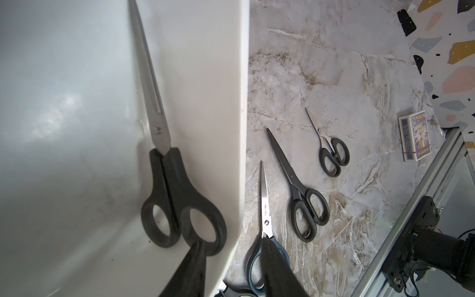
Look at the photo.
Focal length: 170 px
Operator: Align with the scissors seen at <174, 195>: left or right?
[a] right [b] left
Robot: [b]
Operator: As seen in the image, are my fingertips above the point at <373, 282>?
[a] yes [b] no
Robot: [a]
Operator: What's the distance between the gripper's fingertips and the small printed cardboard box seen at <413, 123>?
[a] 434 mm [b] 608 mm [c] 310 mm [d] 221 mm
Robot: [a]
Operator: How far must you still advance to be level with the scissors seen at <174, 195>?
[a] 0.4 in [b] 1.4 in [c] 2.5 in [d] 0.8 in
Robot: [d]
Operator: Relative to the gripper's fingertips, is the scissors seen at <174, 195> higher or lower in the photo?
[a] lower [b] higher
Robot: [b]
